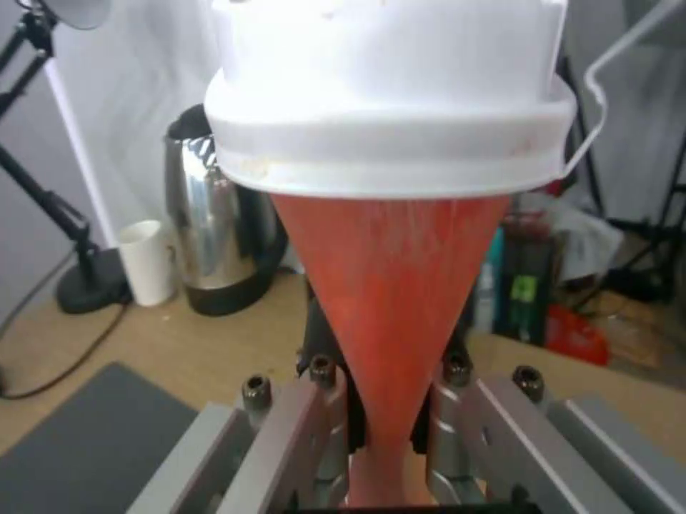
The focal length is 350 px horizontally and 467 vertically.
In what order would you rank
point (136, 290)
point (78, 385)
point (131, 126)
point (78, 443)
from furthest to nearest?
point (131, 126)
point (136, 290)
point (78, 385)
point (78, 443)

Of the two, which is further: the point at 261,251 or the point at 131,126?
the point at 131,126

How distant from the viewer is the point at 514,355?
47.3 cm

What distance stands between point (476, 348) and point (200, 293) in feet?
1.41

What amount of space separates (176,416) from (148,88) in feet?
1.68

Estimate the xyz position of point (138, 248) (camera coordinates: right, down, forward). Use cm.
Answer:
(-33.4, -1.1, 55.9)

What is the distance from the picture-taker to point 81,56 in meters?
0.77

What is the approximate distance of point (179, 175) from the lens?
0.50 meters

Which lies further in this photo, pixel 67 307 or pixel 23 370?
pixel 67 307

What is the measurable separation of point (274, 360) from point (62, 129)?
2.665 ft

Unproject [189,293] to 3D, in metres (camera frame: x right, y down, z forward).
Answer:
(-0.260, 0.045, 0.578)

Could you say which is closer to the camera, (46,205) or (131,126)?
(46,205)

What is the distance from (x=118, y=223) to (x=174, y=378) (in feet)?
2.15

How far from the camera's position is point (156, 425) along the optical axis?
0.43 metres

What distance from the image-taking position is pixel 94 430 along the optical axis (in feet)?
1.40

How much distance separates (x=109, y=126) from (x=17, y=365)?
461 millimetres

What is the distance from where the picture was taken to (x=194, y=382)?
476 millimetres

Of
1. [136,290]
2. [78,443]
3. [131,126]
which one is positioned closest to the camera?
[78,443]

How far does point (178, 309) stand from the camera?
0.59 metres

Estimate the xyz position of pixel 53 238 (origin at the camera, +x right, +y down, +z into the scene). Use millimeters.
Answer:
(-770, -37, 907)

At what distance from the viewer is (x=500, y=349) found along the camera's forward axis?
1.577 ft

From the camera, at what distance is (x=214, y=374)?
48.3 centimetres

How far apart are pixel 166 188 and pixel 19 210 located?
610 millimetres
